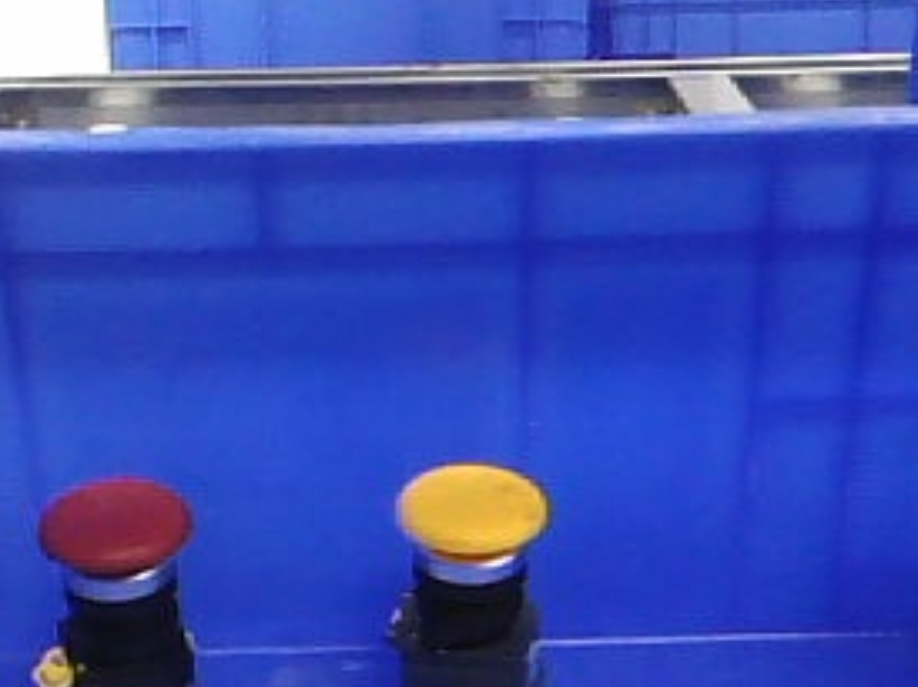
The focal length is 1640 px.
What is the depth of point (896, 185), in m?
0.41
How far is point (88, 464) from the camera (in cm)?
44.1
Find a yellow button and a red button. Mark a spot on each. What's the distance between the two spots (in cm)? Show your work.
Yellow button: at (464, 511), depth ≈ 39.4 cm
Red button: at (105, 527), depth ≈ 39.5 cm
Gap in the image plane ≈ 8.6 cm
Depth gap = 39.5 − 39.4 = 0.1 cm
Total distance = √(gap in the image plane² + depth gap²) = √(8.6² + 0.1²) = 8.6 cm
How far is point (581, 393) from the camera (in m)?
0.43
